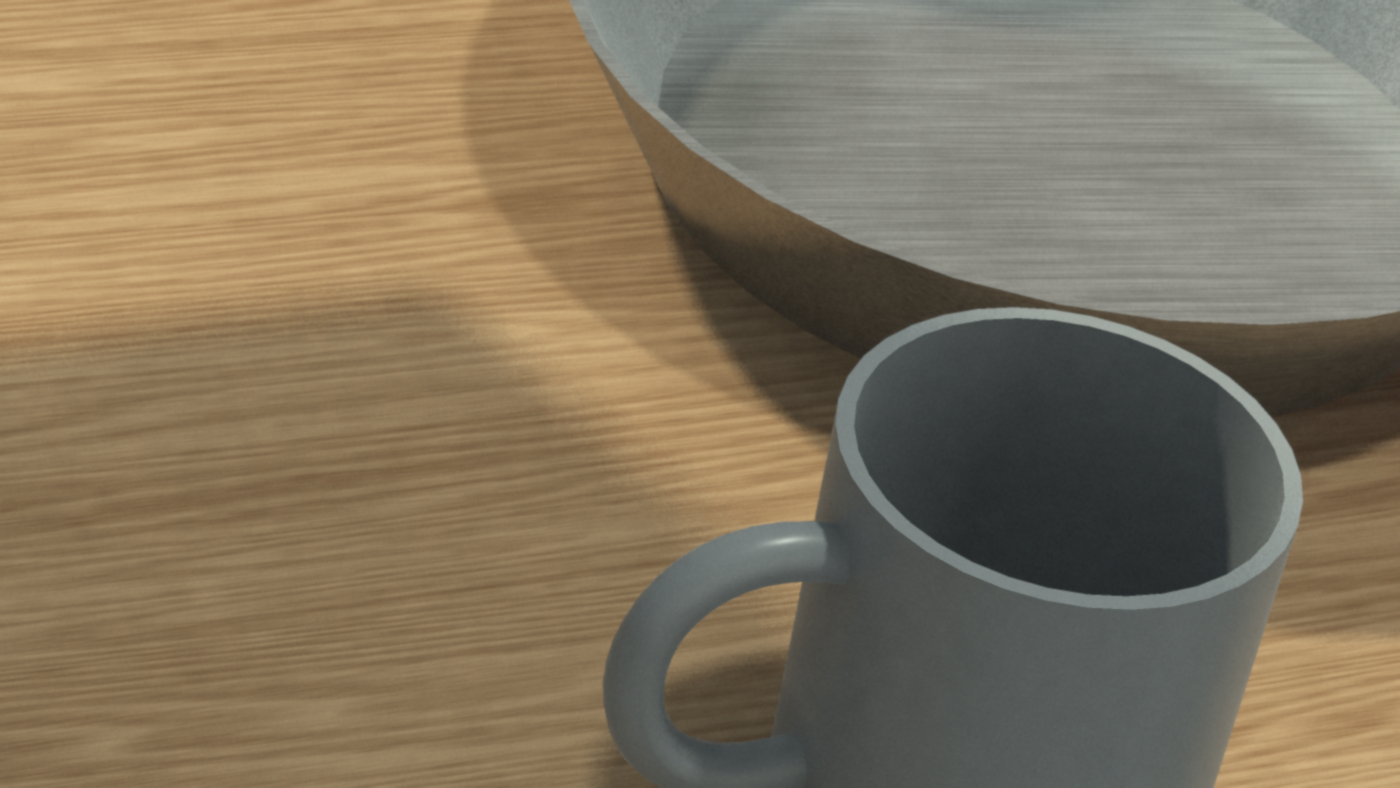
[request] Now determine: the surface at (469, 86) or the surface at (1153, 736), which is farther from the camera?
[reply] the surface at (469, 86)
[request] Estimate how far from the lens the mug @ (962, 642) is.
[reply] 497 mm
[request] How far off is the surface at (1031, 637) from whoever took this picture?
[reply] 492 mm
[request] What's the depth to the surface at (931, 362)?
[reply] 543 mm
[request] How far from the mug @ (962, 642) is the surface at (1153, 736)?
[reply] 37 mm
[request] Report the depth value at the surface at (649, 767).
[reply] 525 mm
